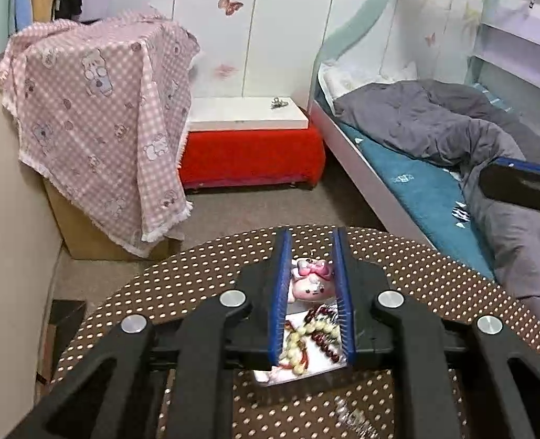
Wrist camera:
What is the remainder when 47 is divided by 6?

The remainder when 47 is divided by 6 is 5.

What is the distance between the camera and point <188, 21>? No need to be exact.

51 in.

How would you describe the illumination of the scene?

Fairly bright and even.

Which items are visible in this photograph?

The photograph shows a bed with grey bedding, a pink patterned cloth draped over a piece of furniture, a red and white low unit, and a small white container of beads on a dotted cloth.

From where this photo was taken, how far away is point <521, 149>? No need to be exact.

40 in.

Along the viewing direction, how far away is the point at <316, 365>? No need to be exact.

11 in.

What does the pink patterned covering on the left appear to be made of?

Woven fabric.

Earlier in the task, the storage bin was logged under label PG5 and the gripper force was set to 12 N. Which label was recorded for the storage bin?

The storage bin was recorded under label PG5.

